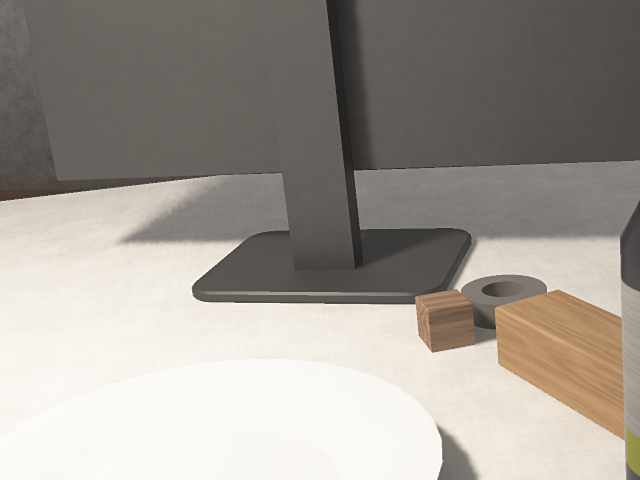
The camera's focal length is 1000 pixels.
Taking the block at <566, 353> as the reference, the monitor at <333, 114> is farther away by 8.9 in.
In camera coordinates, the cube at <445, 320> has a depth of 26.8 in.
The estimated distance from the monitor at <333, 114> to the cube at <445, 320> is 8.4 in.
Measured from the camera, the farther of the spot at <218, 12> and the spot at <605, 169> is the spot at <605, 169>.
